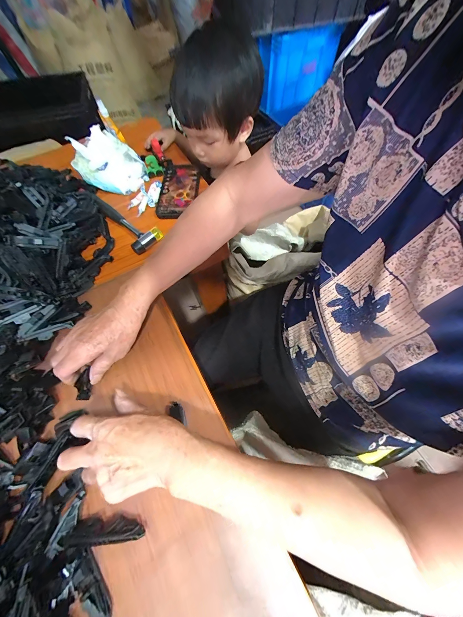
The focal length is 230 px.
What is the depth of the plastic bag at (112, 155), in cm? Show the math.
Endpoints: (67, 137), (126, 195)
True size: about 17.5 cm
Size in pixels = sqrt((126 - 67)^2 + (195 - 137)^2) = 83 px
Depth = focal length * true size / size in pixels = 230 * 17.5 / 83 = 48.5 cm
